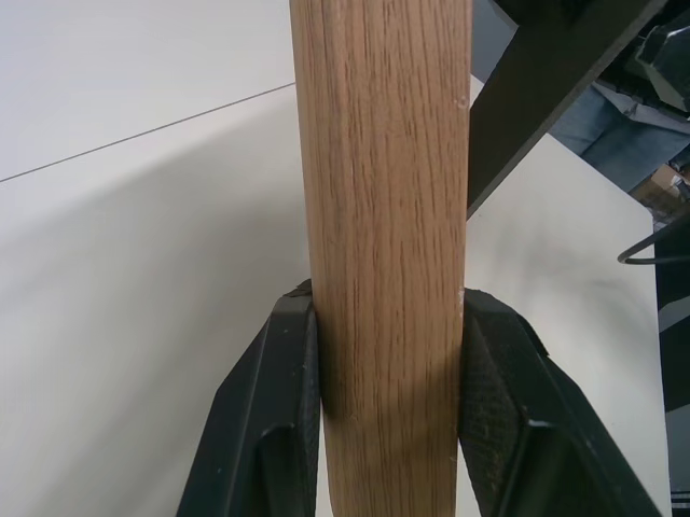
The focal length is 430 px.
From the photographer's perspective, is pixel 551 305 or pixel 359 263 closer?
pixel 359 263

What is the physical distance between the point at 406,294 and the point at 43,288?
186mm

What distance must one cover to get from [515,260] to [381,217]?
1.013 ft

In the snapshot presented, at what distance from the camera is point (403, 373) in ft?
0.259

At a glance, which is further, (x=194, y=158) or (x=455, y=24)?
(x=194, y=158)

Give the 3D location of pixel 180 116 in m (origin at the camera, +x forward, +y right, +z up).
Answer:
(0.304, -0.118, 0.103)

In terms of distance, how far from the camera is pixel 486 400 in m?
0.069

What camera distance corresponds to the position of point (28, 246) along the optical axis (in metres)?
0.200

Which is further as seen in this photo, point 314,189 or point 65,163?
point 65,163

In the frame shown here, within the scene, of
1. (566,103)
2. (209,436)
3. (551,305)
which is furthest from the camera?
(551,305)

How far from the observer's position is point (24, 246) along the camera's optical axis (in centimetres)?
19.9

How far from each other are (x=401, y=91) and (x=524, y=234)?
345 mm

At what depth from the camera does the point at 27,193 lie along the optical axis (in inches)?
8.51

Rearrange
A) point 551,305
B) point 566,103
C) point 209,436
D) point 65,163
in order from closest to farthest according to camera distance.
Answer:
point 209,436 → point 566,103 → point 65,163 → point 551,305

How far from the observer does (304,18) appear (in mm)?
75

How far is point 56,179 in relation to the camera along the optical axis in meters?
0.229

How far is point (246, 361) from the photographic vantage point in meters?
0.069

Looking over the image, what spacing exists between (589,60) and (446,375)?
69mm

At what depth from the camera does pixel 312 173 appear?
0.079 meters

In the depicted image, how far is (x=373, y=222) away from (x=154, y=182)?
0.220 metres

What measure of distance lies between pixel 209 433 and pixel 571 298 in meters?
0.358

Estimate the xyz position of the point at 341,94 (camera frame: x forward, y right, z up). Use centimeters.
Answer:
(7.3, -0.1, 2.9)

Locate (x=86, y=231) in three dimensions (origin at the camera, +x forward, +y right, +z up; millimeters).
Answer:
(217, -133, 15)
